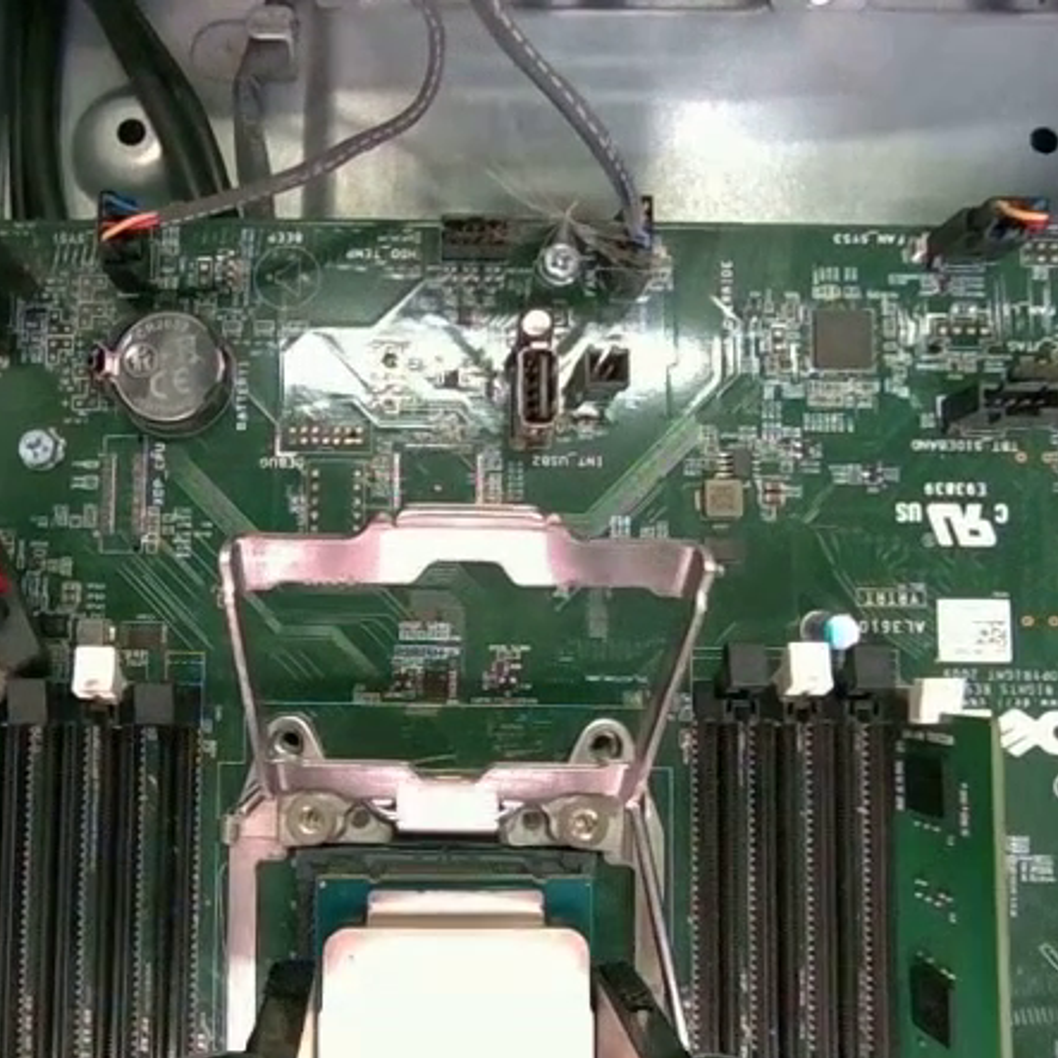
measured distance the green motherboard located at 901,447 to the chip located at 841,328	2.4 cm
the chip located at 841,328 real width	1.1 cm
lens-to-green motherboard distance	17.1 cm
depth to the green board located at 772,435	17.2 cm
